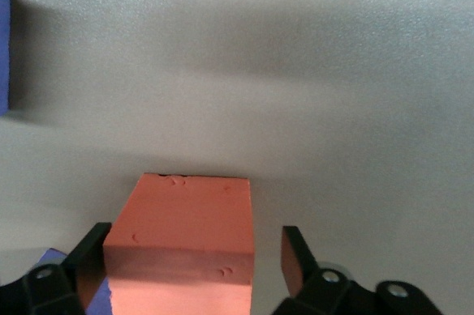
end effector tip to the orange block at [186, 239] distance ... 3.6 cm.
